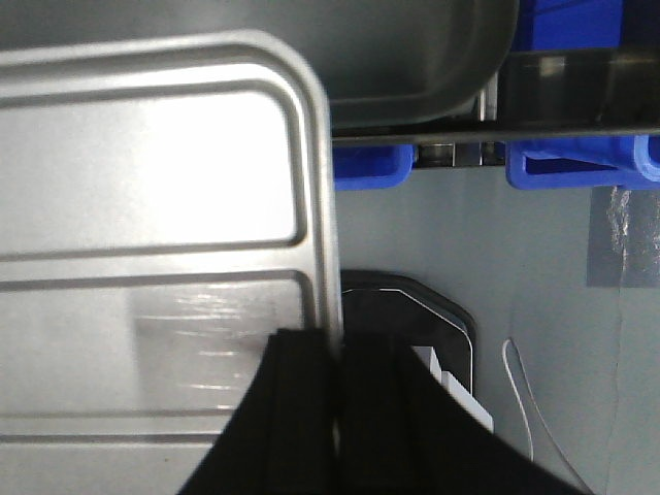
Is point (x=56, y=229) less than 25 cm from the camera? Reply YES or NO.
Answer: YES.
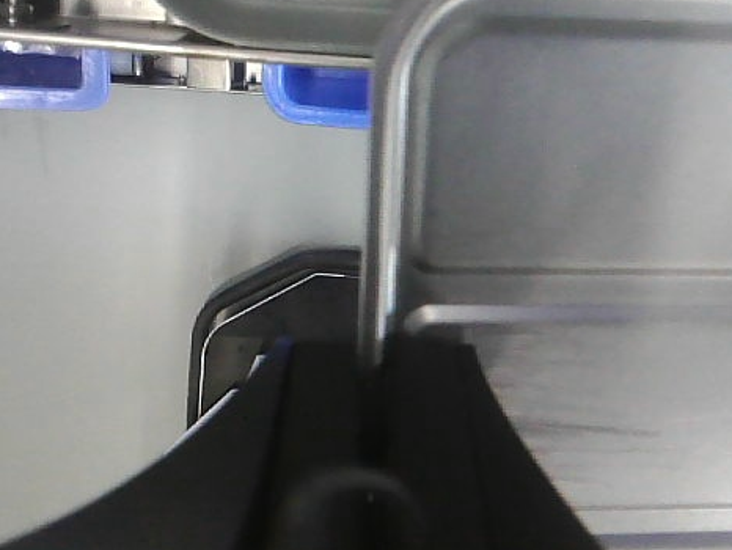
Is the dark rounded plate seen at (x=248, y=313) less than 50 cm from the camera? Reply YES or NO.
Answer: NO.
